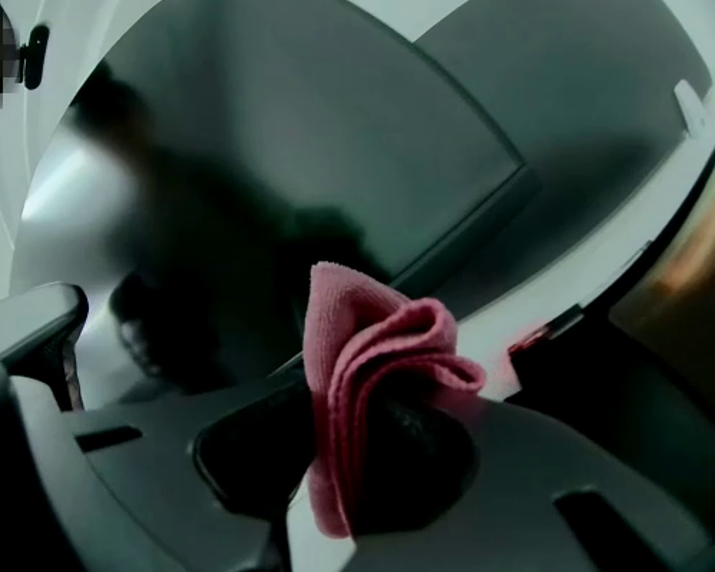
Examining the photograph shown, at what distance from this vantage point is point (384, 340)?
8.8 centimetres

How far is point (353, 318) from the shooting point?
9.9 centimetres

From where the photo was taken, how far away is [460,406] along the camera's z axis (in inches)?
2.61

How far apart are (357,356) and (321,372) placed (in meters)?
0.019

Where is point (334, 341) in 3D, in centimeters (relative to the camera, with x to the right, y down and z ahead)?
(-1.0, 2.5, 9.4)

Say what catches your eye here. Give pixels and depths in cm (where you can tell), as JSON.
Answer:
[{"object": "dark monitor", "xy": [305, 146]}, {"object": "folded cloth", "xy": [370, 363], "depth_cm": 8.7}]

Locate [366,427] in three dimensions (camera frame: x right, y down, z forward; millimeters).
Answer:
(5, 65, 91)

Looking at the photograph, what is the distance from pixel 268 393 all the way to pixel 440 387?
0.224ft

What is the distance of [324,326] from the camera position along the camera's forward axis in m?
0.094

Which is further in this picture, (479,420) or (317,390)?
(317,390)

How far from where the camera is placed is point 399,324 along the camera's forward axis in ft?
0.296

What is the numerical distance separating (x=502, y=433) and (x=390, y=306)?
0.220ft

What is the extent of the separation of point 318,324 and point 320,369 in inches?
0.77

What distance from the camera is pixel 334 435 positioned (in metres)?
0.086

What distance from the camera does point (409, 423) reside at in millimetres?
72

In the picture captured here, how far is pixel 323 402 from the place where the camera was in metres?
0.090

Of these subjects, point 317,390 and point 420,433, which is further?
point 317,390
